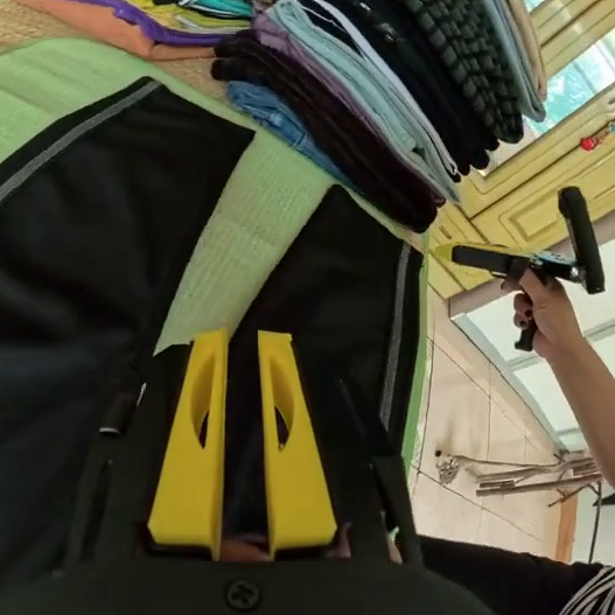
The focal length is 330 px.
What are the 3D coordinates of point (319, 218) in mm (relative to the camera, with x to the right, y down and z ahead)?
(17, -114, 420)

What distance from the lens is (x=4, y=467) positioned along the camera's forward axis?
0.129m

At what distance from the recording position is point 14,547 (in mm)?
110

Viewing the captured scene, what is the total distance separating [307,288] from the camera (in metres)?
0.353

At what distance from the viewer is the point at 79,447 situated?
0.545ft

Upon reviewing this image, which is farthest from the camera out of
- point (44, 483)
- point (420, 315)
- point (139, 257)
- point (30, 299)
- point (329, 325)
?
point (420, 315)

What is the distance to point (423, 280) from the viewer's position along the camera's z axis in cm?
50.4

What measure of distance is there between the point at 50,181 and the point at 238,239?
19.5cm

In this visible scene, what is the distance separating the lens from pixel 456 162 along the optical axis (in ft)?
1.627

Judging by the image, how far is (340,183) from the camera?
505 mm

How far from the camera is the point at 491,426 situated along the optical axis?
1.963 meters

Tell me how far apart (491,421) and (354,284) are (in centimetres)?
212.6

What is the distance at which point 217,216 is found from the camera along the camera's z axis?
0.328 m

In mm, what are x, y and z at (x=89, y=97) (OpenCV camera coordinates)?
(-249, -270, 302)

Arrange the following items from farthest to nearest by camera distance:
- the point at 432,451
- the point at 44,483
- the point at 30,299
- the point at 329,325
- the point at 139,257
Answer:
the point at 432,451
the point at 329,325
the point at 139,257
the point at 30,299
the point at 44,483

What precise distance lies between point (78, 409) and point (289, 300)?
217 millimetres

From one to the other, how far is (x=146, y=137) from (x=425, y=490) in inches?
67.28

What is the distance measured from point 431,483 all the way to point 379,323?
1.450 m

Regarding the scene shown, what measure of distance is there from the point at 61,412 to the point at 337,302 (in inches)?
11.40

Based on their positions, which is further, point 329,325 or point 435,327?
point 435,327

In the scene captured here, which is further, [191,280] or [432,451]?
[432,451]

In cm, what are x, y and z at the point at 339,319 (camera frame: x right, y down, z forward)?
(3.4, 1.2, 35.9)
